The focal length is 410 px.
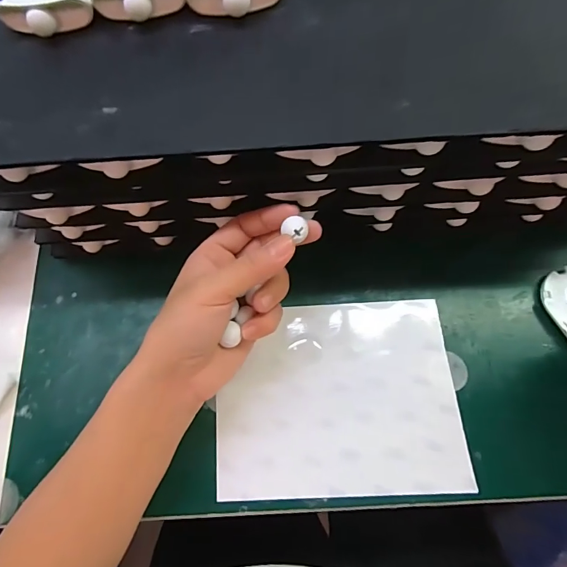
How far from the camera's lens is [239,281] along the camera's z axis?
0.23 m

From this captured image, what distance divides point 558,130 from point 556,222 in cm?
14.8

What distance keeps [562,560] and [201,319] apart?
912mm

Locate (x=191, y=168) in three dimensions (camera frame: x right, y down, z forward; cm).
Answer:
(-7.4, -9.0, 31.7)

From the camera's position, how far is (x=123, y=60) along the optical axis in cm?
24.1

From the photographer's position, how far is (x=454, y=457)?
11.27 inches

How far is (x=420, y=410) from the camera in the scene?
296 mm

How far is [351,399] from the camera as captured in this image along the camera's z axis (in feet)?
0.97

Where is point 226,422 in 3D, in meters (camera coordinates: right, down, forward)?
(-0.042, 0.101, 0.293)

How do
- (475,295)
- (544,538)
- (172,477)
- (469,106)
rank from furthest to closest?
(544,538) > (475,295) > (172,477) > (469,106)

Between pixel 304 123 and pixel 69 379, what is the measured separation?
252mm

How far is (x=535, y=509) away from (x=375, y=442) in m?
0.75

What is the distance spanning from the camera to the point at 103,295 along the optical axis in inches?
12.98

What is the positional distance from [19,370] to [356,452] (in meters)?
0.26

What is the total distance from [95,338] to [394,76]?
279 mm

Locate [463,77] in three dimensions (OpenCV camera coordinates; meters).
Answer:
(0.097, -0.112, 0.229)

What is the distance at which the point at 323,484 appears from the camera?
0.28 metres

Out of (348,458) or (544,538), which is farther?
(544,538)

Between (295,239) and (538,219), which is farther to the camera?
(538,219)

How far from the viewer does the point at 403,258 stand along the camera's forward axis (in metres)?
0.34

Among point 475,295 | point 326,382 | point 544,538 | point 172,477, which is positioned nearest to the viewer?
point 172,477

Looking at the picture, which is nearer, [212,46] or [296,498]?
[212,46]

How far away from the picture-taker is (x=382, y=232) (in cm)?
34.0
